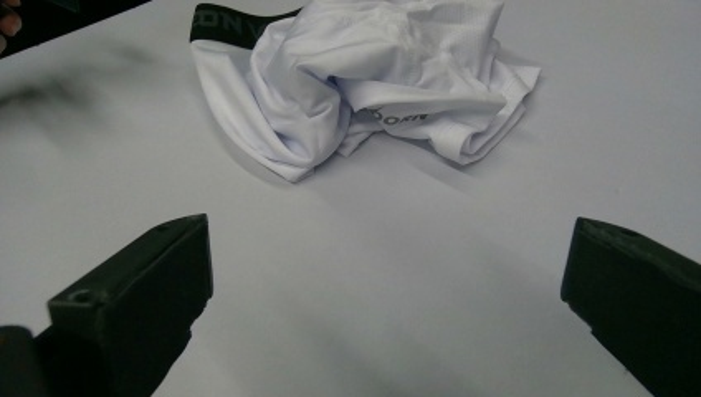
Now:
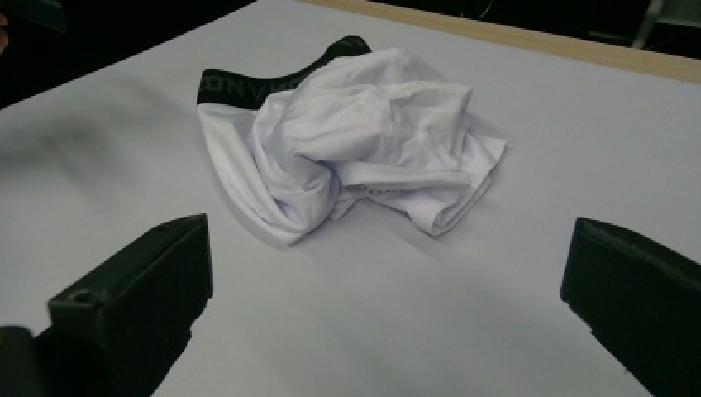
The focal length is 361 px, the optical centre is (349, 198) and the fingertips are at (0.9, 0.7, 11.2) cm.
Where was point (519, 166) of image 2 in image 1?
[555, 96]
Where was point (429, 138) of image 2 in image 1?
[452, 59]
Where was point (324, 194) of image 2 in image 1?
[333, 121]
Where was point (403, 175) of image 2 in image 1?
[425, 95]
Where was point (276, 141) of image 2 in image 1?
[277, 63]
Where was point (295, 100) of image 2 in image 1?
[298, 20]
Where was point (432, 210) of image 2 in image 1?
[459, 135]
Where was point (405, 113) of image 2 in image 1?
[426, 30]
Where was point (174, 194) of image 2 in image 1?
[165, 139]
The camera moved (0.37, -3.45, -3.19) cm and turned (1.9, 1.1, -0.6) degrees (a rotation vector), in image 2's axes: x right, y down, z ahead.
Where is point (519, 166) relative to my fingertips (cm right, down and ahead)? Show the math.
Same point in image 1: (555, 96)
Lens distortion: small
Corrected for the turn = (555, 96) rotated by (-1.9, -1.1, 0.6) degrees = (545, 112)
Disparity in y = 112 - 166 = -54 px
Pixels from centre = 112 - 198 = -86 px
Depth = (focal length * move down - pixels from centre * move ahead) / disparity = (361 * (-3.45) - (-86) * (-3.19)) / (-54) = (-1245.45 - 274.34) / (-54) = -1519.79 / (-54) = 28.1 cm
Right of the camera = (x - centre x) * depth / focal length = (519 - 349) * 28.1 / 361 = 13.2 cm
Down from the camera = (y - centre y) * depth / focal length = (166 - 198) * 28.1 / 361 = -2.5 cm
From the fingertips = (right, down, depth) - fingertips = (13.2, -2.5, 28.1) - (0.9, 0.7, 11.2) = (12.3, -3.2, 16.9) cm
Between the fingers? no
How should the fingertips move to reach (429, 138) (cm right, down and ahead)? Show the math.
Same point in image 1: (452, 59)
Lens distortion: small
Corrected for the turn = (452, 59) rotated by (-1.9, -1.1, 0.6) degrees = (445, 74)
Disparity in y = 74 - 138 = -64 px
Pixels from centre = 74 - 198 = -124 px
Depth = (focal length * move down - pixels from centre * move ahead) / disparity = (361 * (-3.45) - (-124) * (-3.19)) / (-64) = (-1245.45 - 395.56) / (-64) = -1641.01 / (-64) = 25.6 cm
Right of the camera = (x - centre x) * depth / focal length = (429 - 349) * 25.6 / 361 = 5.7 cm
Down from the camera = (y - centre y) * depth / focal length = (138 - 198) * 25.6 / 361 = -4.3 cm
From the fingertips = (right, down, depth) - fingertips = (5.7, -4.3, 25.6) - (0.9, 0.7, 11.2) = (4.8, -5.0, 14.4) cm
Between the fingers? no
